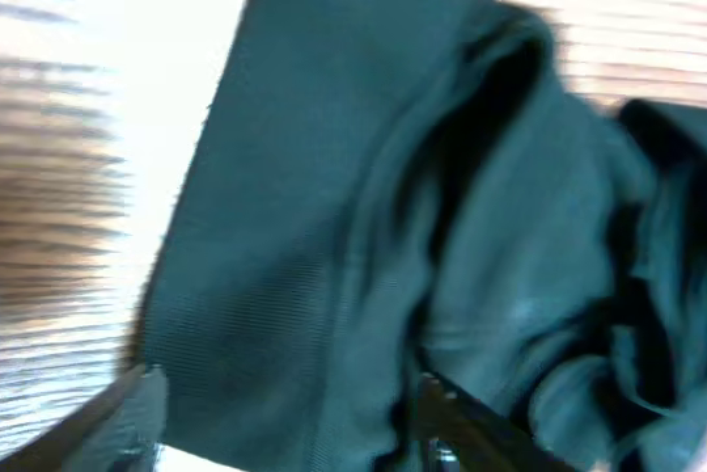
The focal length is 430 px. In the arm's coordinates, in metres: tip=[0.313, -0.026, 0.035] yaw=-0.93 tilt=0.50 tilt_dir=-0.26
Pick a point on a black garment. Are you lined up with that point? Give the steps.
Black garment: at (436, 223)
Going straight down, the gripper lands at: (238, 328)
Offset right in the image ~ 0.064 m
Offset up in the image ~ 0.032 m
Image right, in the arm's axes = (cos(yaw), sin(yaw)) = (cos(-0.93), sin(-0.93)) = (0.598, -0.802)
Image up, in the arm's axes = (-sin(yaw), cos(yaw)) = (0.802, 0.598)
Move = offset right * image right + offset up * image up = 0.064 * (0.598, -0.802) + 0.032 * (0.802, 0.598) = (0.064, -0.032) m
New position = tip + move = (0.313, -0.026) + (0.064, -0.032) = (0.377, -0.058) m
Distance to move = sqrt(0.064**2 + (-0.032)**2) = 0.072 m
Lined up (within 0.02 m)? 0.072 >= 0.02, so no
